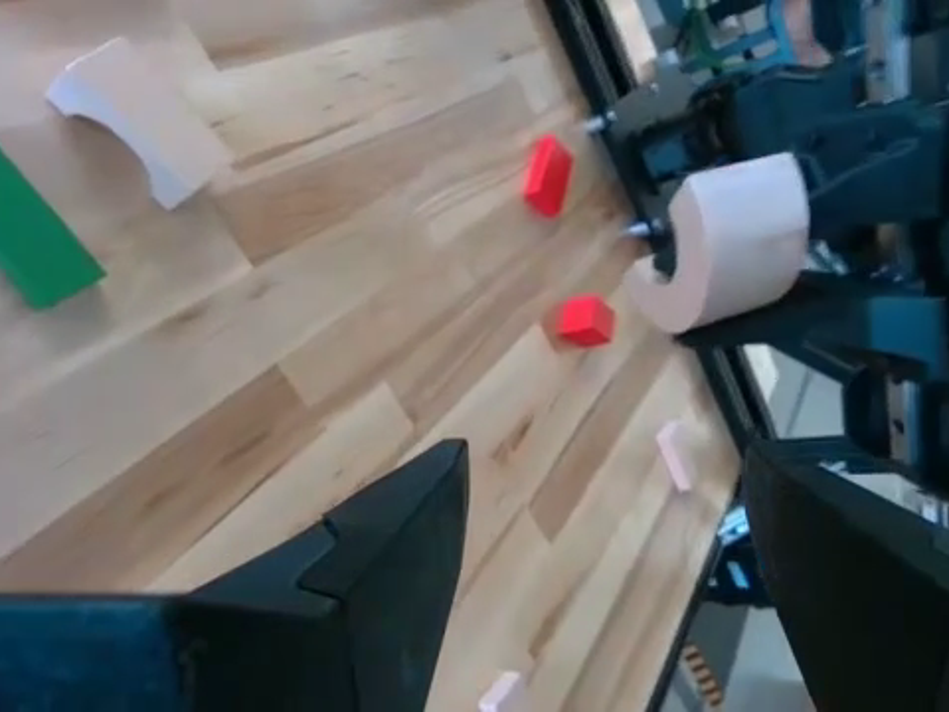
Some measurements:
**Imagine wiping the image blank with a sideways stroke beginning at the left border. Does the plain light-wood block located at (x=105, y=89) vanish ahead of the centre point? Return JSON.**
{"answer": "yes"}

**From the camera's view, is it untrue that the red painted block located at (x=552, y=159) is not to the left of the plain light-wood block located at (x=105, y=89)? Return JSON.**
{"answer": "no"}

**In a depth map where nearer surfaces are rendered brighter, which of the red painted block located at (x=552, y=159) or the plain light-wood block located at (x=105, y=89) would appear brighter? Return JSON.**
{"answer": "the plain light-wood block"}

